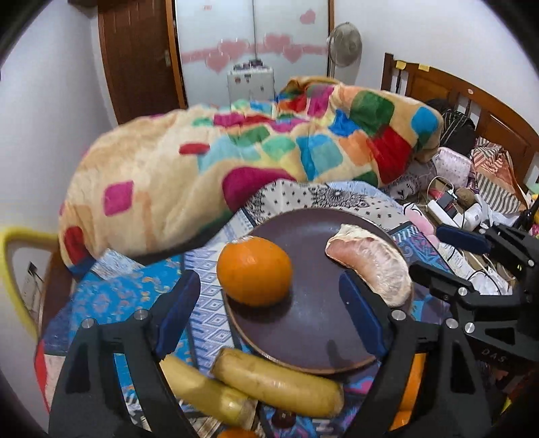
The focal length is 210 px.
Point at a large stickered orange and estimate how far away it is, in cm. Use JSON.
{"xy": [253, 268], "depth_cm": 15.7}
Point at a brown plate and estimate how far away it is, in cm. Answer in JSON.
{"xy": [307, 332], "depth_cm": 16.6}
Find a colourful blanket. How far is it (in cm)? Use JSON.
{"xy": [154, 181], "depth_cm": 40.6}
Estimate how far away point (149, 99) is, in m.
1.821
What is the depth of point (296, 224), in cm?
25.3
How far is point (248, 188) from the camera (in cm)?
37.7
